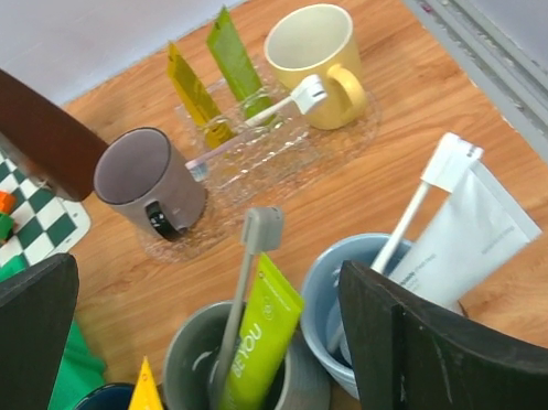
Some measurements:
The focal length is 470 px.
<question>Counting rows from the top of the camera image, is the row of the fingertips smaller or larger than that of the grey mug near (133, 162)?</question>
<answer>Larger.</answer>
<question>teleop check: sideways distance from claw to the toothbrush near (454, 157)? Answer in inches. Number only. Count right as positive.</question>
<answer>4.9</answer>
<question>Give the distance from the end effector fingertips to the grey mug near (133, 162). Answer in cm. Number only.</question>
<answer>36.8</answer>
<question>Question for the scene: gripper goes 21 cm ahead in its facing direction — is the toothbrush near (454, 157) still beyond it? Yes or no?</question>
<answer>No.</answer>
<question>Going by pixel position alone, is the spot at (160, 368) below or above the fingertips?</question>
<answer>Below.</answer>
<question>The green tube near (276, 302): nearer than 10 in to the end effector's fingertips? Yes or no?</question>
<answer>Yes.</answer>
